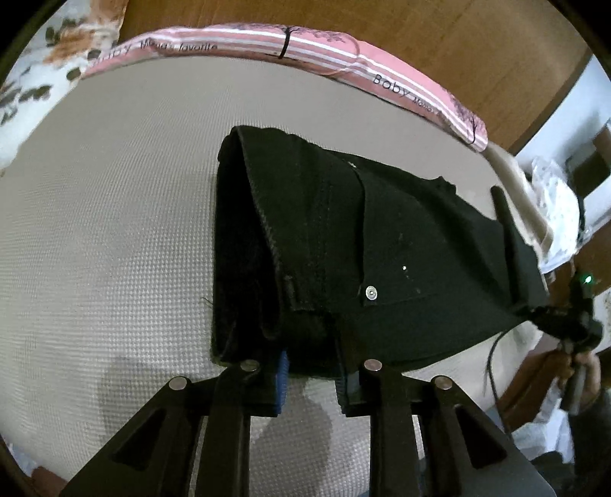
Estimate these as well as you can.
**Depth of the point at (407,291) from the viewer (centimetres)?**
Approx. 17.9 centimetres

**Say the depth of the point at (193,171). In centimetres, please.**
Approx. 18.3 centimetres

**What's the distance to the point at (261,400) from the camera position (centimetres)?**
Approx. 6.5 centimetres

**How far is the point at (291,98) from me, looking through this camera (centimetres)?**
Approx. 28.3 centimetres

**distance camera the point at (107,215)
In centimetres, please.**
Approx. 13.9 centimetres

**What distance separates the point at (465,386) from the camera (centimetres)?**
Approx. 18.4 centimetres

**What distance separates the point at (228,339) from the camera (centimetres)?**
Approx. 12.5 centimetres

